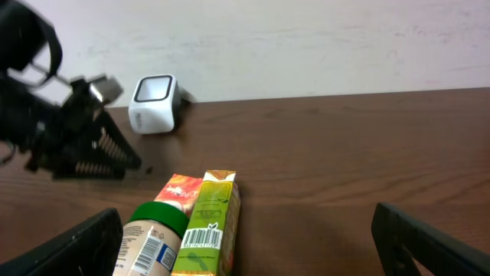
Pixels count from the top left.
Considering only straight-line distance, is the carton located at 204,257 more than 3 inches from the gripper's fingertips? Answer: Yes.
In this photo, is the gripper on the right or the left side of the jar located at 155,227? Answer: Right.
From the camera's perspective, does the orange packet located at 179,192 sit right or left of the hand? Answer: Left.
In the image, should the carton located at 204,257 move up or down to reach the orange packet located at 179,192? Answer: Up.
